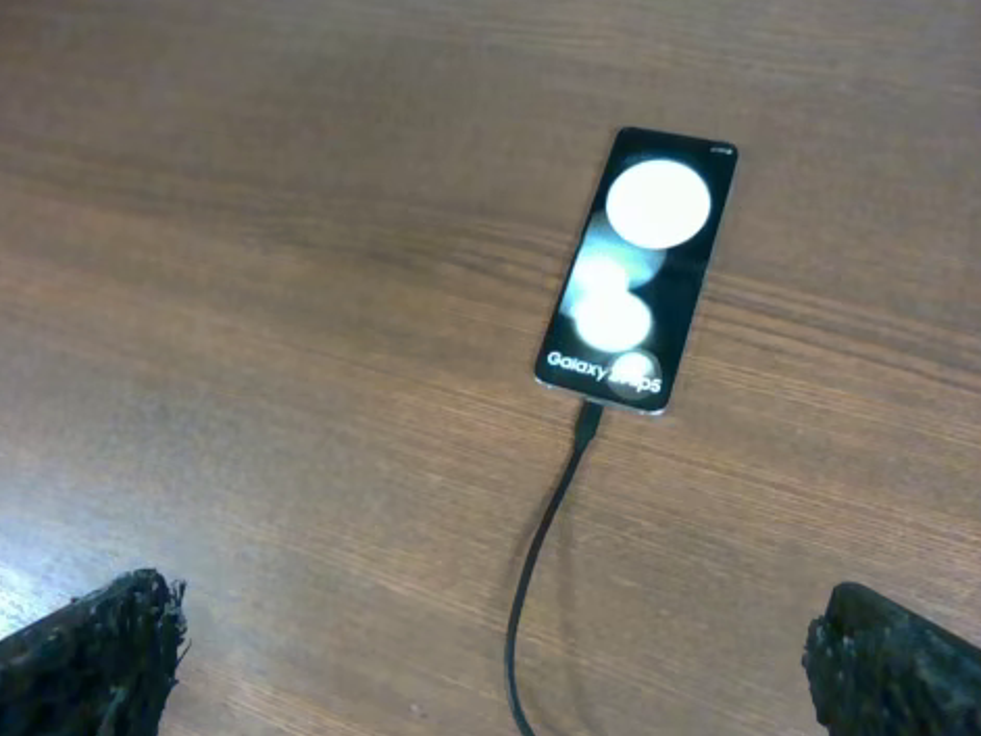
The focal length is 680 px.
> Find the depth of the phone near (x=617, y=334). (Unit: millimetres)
Around 356 millimetres.
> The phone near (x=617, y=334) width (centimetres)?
7.0 centimetres
